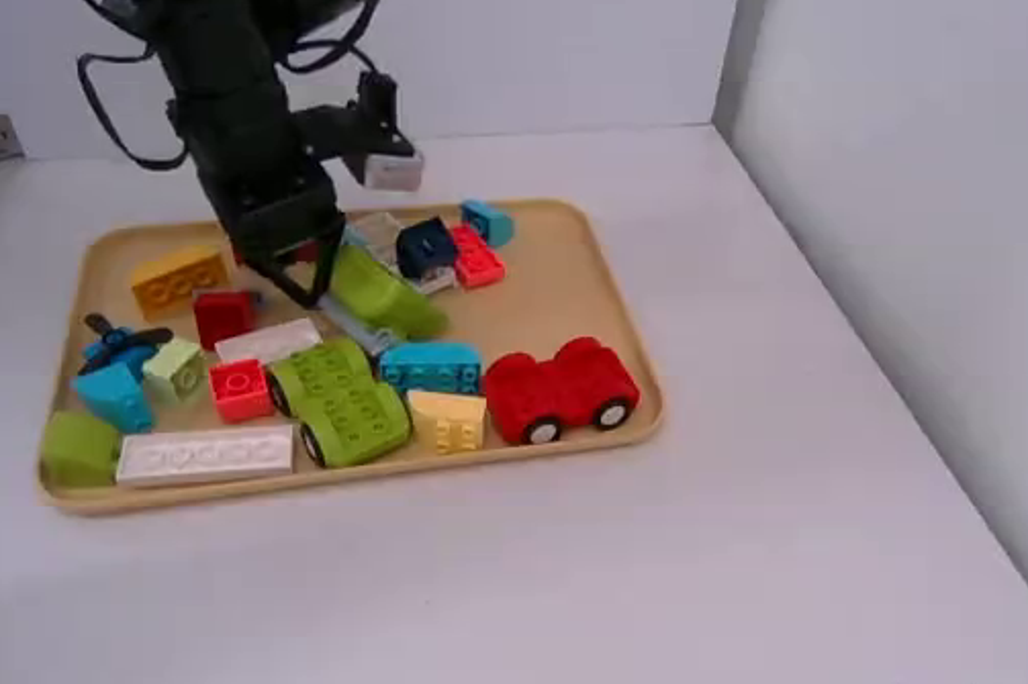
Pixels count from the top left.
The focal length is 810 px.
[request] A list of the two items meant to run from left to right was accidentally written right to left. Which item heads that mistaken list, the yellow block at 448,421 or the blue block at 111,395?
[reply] the yellow block
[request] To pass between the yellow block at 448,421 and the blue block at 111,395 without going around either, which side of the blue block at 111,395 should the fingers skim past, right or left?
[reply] right
